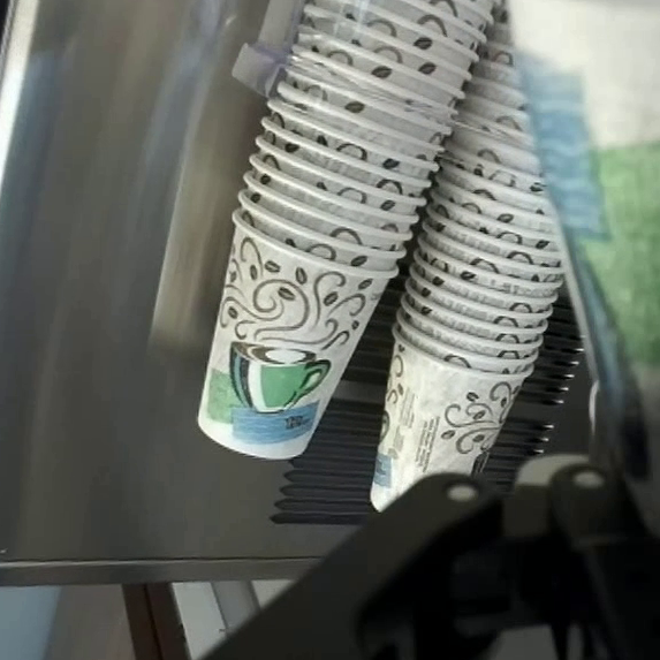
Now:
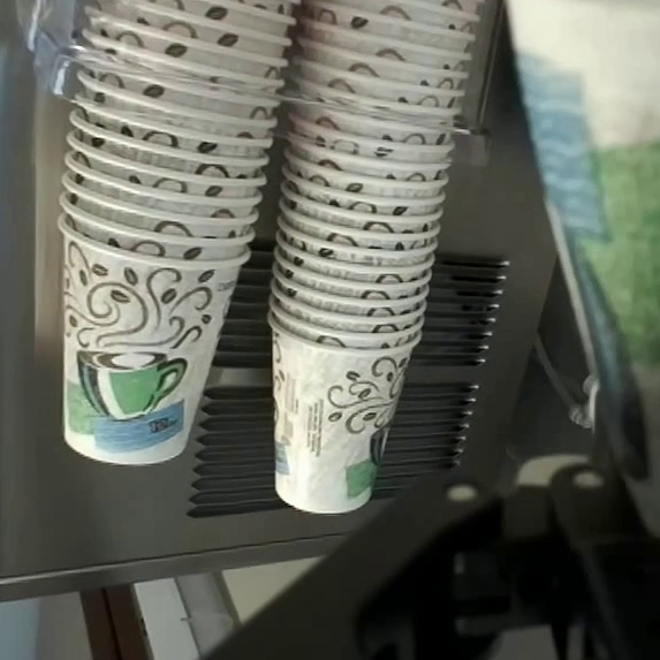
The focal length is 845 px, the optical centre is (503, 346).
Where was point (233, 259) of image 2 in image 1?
[387, 272]
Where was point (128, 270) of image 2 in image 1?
[299, 269]
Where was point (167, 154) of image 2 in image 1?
[355, 166]
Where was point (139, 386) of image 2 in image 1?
[286, 382]
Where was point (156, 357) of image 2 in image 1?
[306, 356]
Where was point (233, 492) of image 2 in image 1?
[321, 502]
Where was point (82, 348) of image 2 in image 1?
[238, 339]
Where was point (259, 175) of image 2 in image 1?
[422, 196]
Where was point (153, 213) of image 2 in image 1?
[332, 219]
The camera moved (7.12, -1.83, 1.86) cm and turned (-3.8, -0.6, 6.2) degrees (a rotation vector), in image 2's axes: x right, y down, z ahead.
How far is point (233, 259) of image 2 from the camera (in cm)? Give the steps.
Match in image 1: (387, 272)
Lens distortion: small
Without the rotation = (387, 272) rotated by (3.8, 0.6, -6.2) degrees = (385, 228)
Parallax in x = 385 - 233 = 152 px
Pixels from centre = 385 - 503 = -118 px
Depth = (focal length * move right - pixels from centre * move ahead) / parallax = (845 * 7.12 - (-118) * 1.86) / 152 = (6016.4 - (-219.48)) / 152 = 6235.88 / 152 = 41.0 cm
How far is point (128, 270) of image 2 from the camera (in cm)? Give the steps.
Match in image 1: (299, 269)
Lens distortion: small
Without the rotation = (299, 269) rotated by (3.8, 0.6, -6.2) degrees = (297, 235)
Parallax in x = 297 - 128 = 169 px
Pixels from centre = 297 - 503 = -206 px
Depth = (focal length * move right - pixels from centre * move ahead) / parallax = (845 * 7.12 - (-206) * 1.86) / 169 = (6016.4 - (-383.16)) / 169 = 6399.56 / 169 = 37.9 cm
